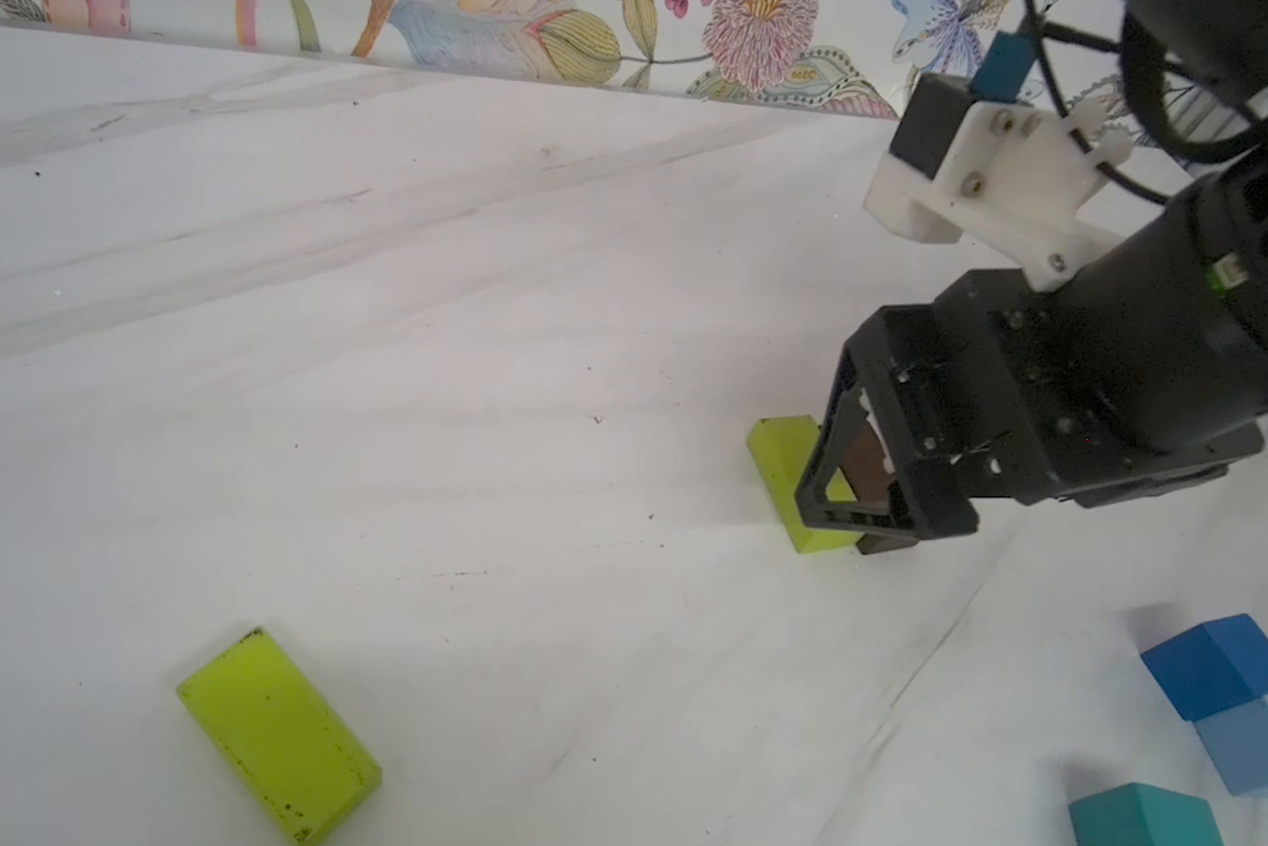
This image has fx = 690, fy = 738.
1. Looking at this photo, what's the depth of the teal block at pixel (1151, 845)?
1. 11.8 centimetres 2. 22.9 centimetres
2
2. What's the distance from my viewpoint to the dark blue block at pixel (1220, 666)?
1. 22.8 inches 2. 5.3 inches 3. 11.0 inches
3
